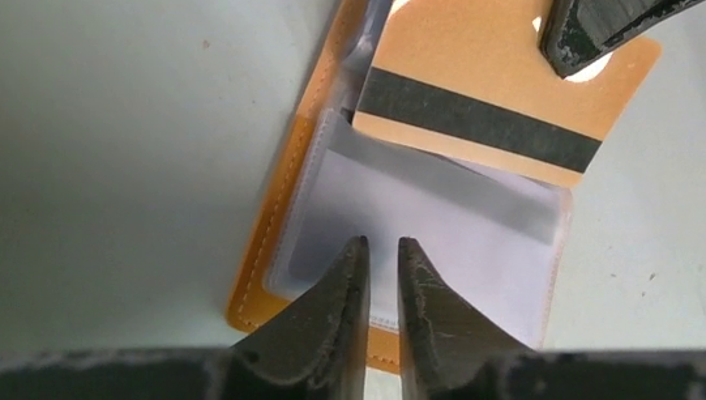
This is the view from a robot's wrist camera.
Could you tell me how far apart the orange-backed credit card seen at [484, 64] and pixel [102, 68] really are?
Answer: Somewhere around 0.100m.
Need depth of the orange-backed credit card seen at [484, 64] from the camera.
Answer: Around 0.158m.
In the actual world, pixel [516, 52] is how far from pixel [248, 21]?
Answer: Straight line: 0.076m.
Give me the depth of pixel [636, 269].
Answer: Looks like 0.222m.
Can you tell me whether pixel [671, 132] or pixel [12, 102] is closer to the camera?
Answer: Pixel [12, 102] is closest.
